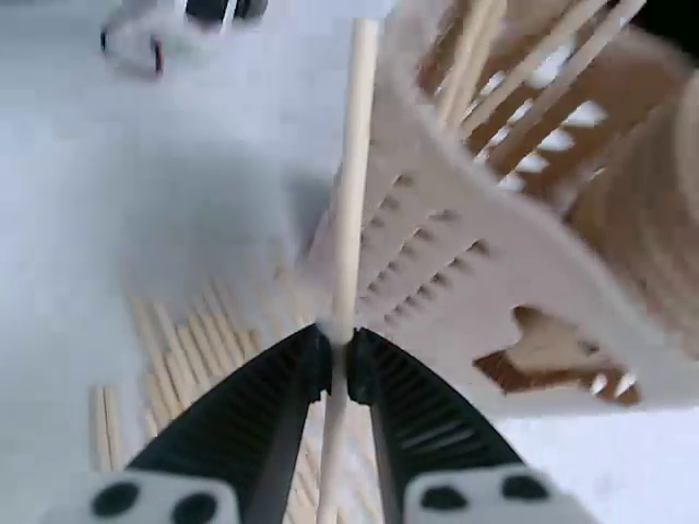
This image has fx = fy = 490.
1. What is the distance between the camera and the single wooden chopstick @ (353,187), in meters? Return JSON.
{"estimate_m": 0.121}
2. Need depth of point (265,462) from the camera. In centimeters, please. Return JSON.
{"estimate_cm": 8.4}
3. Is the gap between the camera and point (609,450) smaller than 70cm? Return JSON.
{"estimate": true}
